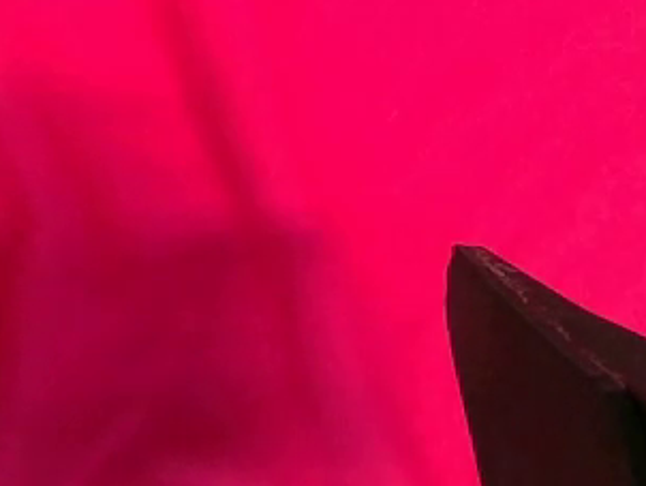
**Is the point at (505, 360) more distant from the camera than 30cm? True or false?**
False

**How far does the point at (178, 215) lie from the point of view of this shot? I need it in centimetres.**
21.0cm

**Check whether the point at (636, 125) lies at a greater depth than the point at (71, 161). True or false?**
True

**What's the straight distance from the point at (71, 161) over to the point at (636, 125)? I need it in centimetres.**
15.8cm

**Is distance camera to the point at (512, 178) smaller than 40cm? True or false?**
True

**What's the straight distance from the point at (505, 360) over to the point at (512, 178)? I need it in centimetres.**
12.5cm

